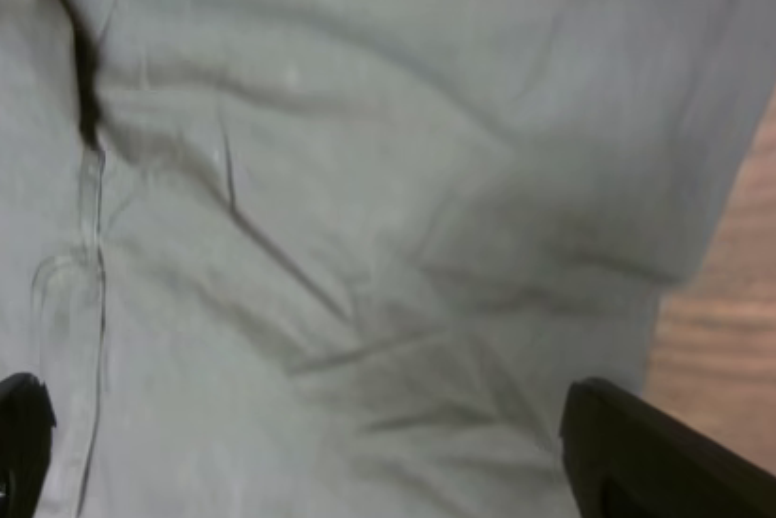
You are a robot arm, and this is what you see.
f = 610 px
### The grey fabric at (443, 44) within 8 cm of the fingers' ends?
no

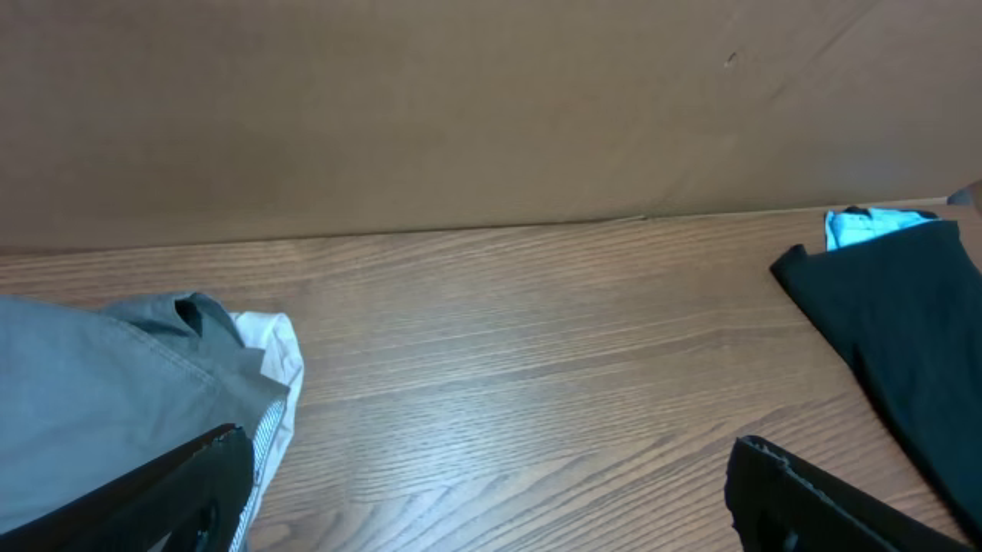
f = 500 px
### The grey fabric at (134, 374) within 10 cm of the fingers' ends?
no

